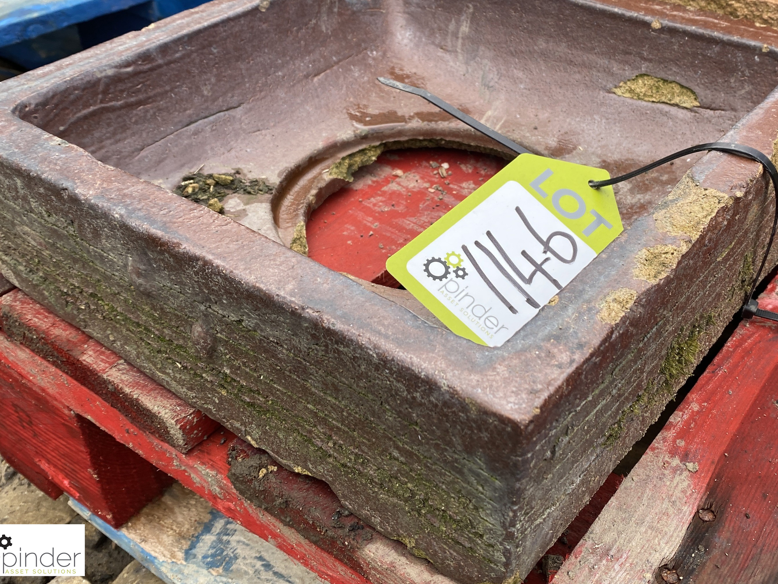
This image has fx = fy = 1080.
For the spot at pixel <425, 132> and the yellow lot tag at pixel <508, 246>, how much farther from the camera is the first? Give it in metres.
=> 0.262
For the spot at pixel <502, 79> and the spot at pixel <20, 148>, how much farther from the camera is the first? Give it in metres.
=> 0.224
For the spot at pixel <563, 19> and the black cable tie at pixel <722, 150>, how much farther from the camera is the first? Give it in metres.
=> 0.189
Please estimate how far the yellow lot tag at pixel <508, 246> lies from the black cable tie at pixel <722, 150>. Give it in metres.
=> 0.126
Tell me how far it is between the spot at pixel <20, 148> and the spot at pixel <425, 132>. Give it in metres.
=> 0.294
